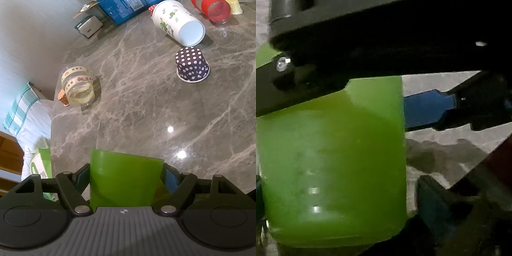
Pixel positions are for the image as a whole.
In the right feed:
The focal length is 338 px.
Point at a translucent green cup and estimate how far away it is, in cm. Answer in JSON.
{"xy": [336, 164], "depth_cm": 11.5}
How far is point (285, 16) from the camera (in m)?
0.074
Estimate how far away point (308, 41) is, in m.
0.077
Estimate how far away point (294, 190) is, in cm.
11.7
